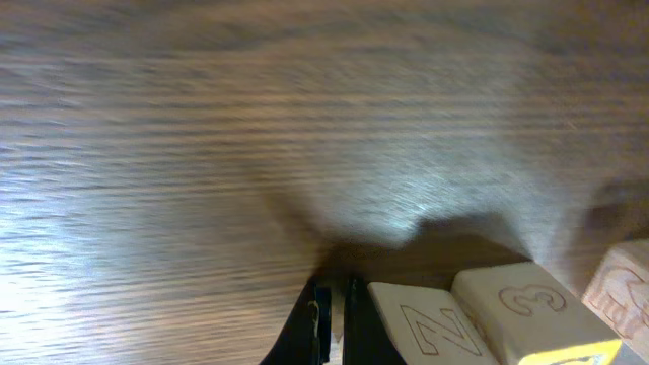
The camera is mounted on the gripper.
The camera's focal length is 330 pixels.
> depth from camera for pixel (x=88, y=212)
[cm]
Somewhere near 7.3 cm.
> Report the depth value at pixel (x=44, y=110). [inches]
Close to 2.5 in.
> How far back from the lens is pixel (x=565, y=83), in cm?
It's about 8.1 cm away.
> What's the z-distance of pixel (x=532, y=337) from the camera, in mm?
Its depth is about 80 mm.
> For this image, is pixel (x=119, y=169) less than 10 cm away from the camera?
yep
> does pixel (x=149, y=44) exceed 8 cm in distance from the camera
nope
